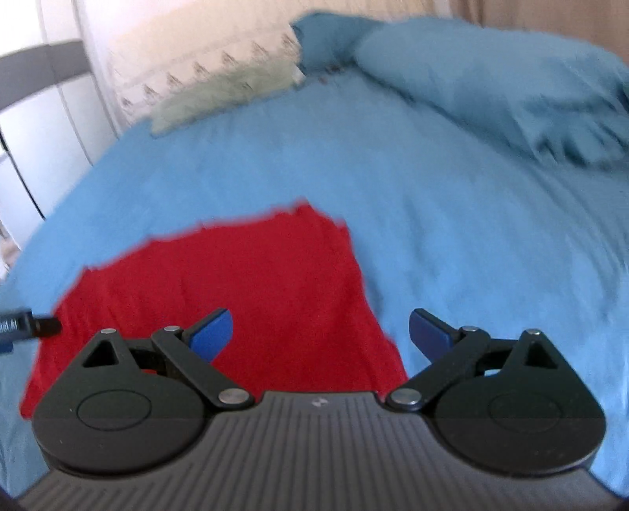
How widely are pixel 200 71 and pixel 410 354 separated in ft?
4.712

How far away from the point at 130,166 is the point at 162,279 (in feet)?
2.286

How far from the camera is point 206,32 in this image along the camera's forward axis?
39.47 inches

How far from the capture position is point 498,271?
24.3 cm

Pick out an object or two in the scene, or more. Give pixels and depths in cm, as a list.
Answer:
- blue sheet (451, 204): 33.4 cm
- red garment (244, 283): 30.4 cm

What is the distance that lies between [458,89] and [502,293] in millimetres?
406

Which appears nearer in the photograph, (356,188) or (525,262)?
(525,262)

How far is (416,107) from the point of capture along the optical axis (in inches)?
24.67

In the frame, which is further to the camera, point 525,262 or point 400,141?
point 400,141

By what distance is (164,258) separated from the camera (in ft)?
1.184

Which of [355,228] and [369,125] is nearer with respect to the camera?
[355,228]

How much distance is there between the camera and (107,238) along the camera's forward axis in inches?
18.59

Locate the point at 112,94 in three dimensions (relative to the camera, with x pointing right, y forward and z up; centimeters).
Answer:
(-116.3, 115.1, 88.0)

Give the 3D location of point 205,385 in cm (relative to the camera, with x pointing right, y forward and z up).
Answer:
(-2.8, 6.2, -3.2)

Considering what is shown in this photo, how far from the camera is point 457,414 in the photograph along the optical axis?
4.9cm

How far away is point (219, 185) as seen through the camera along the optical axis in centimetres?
52.7

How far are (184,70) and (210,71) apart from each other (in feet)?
0.445

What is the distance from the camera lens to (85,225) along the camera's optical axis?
547mm
